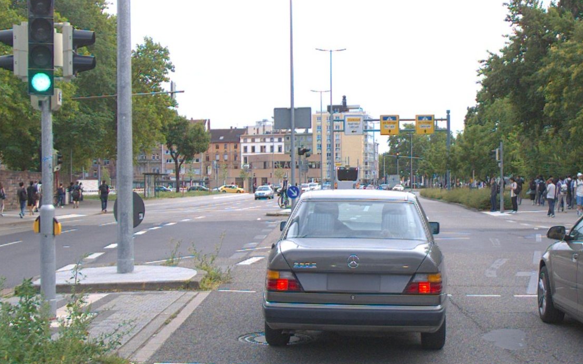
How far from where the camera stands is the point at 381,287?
22.1 ft

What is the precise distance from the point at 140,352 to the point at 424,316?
8.79 ft

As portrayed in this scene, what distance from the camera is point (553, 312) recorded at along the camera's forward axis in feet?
30.7

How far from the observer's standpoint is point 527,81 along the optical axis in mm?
61773

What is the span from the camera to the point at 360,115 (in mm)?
77359

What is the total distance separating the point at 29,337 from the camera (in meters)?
5.80

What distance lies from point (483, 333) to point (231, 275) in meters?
5.30

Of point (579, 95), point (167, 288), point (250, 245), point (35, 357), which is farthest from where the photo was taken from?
point (579, 95)

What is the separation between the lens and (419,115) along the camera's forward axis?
7713 cm

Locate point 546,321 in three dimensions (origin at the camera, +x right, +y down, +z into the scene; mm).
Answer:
(2905, 1522, 9490)

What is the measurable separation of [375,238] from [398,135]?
70.5m

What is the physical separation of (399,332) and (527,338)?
244 cm

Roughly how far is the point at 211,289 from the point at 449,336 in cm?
499

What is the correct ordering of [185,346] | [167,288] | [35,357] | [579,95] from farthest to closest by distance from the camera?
[579,95]
[167,288]
[185,346]
[35,357]

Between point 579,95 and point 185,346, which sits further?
point 579,95

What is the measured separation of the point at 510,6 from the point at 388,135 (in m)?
17.4

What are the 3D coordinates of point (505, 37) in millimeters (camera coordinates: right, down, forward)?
(18205, -11720, 70990)

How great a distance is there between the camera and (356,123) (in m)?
77.3

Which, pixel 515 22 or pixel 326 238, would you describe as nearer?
pixel 326 238

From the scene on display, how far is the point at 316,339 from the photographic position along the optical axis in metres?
7.92

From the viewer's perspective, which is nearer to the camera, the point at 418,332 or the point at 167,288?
the point at 418,332

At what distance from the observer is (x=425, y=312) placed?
21.9 feet

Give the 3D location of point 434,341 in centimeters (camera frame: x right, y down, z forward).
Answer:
(127, 136, 750)
